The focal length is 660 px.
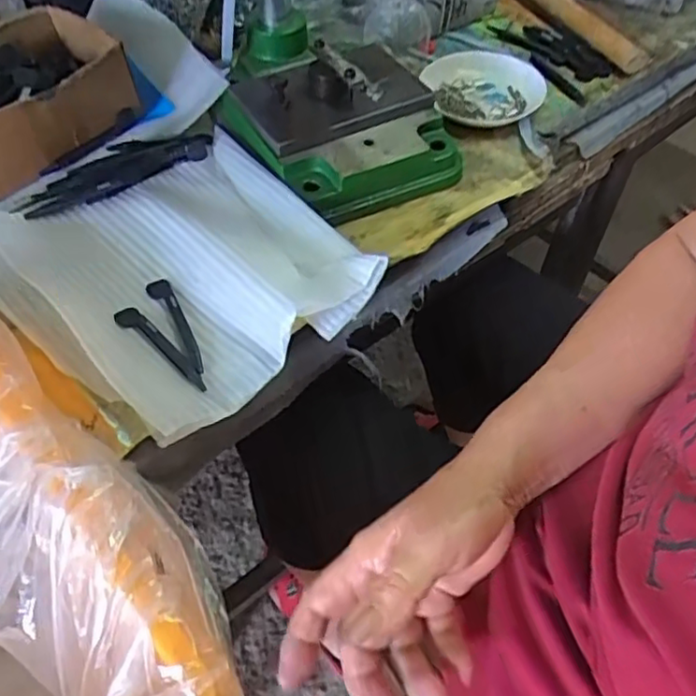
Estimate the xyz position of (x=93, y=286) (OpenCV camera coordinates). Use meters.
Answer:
(-0.181, -0.043, 0.466)

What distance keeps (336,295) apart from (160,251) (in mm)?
155

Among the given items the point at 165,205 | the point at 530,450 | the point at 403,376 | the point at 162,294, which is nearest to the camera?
the point at 530,450

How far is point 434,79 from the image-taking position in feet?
2.02

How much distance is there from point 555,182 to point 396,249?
0.575 ft

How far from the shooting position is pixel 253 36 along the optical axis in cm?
56.6

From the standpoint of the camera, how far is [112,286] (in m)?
0.47

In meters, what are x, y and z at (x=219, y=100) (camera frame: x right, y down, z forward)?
(-0.109, -0.210, 0.560)

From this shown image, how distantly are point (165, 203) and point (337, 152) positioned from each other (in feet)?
0.47

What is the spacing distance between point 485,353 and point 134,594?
0.67m

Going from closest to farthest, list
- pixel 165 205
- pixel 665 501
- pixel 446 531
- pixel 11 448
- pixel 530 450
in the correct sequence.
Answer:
pixel 665 501 < pixel 446 531 < pixel 530 450 < pixel 11 448 < pixel 165 205

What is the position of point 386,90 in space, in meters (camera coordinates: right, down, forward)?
(0.032, -0.209, 0.534)

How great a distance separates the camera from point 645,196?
1.17 metres

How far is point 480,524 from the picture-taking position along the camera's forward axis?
29.5 cm

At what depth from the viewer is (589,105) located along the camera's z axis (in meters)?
0.60

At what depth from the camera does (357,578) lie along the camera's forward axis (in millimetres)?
306

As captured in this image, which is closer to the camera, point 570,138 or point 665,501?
point 665,501

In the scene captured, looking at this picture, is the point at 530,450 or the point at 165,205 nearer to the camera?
the point at 530,450

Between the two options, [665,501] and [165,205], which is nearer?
[665,501]

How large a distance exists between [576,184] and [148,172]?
374 millimetres

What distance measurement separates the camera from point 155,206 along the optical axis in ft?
1.72

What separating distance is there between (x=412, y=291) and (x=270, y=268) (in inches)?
4.46

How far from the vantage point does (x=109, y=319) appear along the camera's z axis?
454 mm
